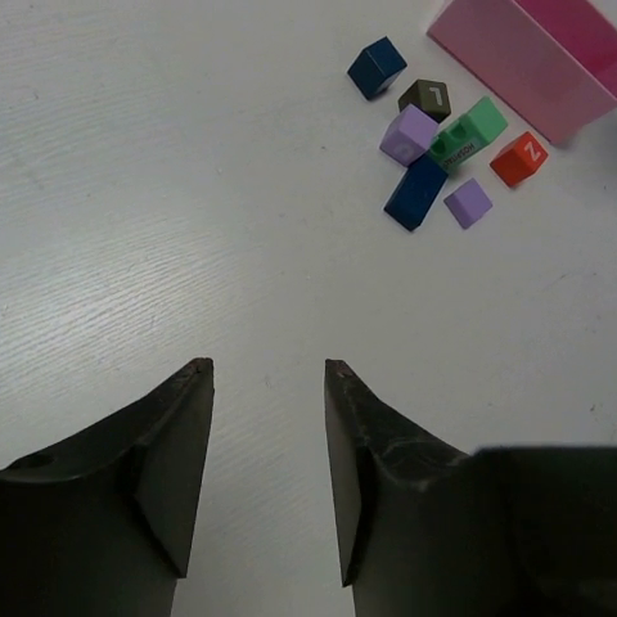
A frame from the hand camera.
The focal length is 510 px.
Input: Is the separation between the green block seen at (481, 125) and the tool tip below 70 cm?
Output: yes
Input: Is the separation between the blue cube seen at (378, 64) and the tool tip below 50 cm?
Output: yes
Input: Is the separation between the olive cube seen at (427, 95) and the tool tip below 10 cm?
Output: no
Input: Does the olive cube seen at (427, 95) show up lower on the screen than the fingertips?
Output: no
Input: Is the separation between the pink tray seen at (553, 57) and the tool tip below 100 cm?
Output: yes
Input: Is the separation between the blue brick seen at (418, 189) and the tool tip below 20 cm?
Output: no
